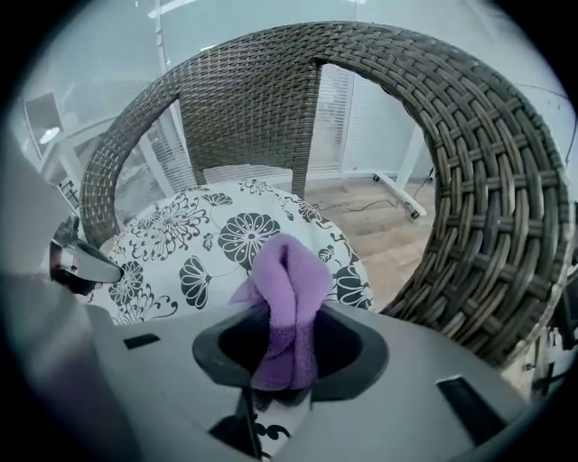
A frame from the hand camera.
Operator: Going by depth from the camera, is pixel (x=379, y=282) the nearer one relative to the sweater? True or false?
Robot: This photo doesn't show any sweater.
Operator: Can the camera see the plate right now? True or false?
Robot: False.
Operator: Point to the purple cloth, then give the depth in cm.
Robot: (x=287, y=281), 9.3 cm
